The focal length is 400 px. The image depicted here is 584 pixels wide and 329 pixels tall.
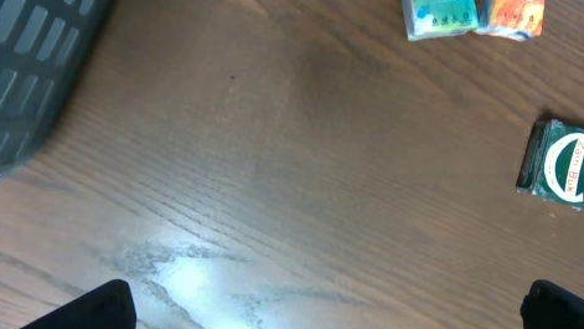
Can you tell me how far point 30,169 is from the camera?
31.8cm

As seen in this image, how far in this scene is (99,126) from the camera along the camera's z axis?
0.318 meters

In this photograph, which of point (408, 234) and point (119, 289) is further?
point (408, 234)

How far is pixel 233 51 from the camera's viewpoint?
1.046ft

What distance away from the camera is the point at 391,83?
0.323 metres

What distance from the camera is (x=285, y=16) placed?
1.047 ft

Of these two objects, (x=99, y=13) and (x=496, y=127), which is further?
(x=496, y=127)

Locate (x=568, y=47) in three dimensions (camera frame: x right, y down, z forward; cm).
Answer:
(23.9, -10.1, 32.7)

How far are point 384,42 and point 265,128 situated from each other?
11.9 centimetres

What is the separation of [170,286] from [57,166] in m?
0.124

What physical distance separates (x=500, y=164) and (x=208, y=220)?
246mm

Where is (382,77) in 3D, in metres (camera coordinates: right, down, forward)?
(0.074, -0.071, 0.323)

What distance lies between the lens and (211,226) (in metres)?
0.324

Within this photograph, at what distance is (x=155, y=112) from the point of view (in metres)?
0.319

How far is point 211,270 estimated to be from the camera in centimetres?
32.5

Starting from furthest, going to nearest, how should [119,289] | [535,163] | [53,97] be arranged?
1. [535,163]
2. [53,97]
3. [119,289]

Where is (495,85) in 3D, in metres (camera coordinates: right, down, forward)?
(0.172, -0.067, 0.326)

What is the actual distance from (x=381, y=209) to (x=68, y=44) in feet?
0.822

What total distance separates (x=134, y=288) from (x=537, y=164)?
1.097 ft

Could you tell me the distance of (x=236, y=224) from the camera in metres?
0.324

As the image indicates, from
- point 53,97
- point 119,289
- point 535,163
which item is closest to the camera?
point 119,289

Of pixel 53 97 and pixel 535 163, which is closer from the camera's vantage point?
pixel 53 97

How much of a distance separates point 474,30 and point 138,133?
0.894 feet
